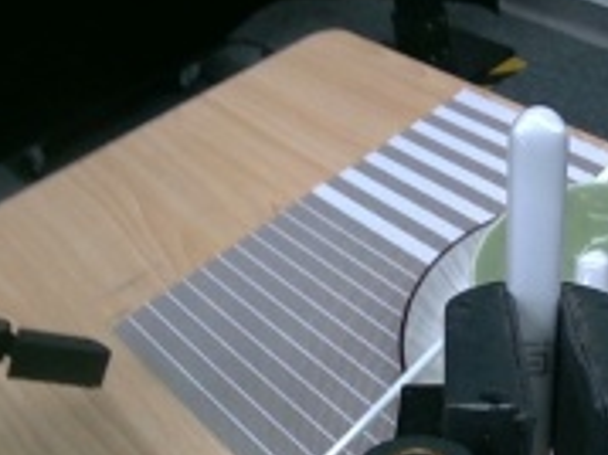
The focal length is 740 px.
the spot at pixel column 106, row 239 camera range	516mm
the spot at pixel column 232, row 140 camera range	571mm
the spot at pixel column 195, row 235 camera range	497mm
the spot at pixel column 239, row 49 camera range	1911mm
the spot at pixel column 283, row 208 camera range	497mm
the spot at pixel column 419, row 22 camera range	1611mm
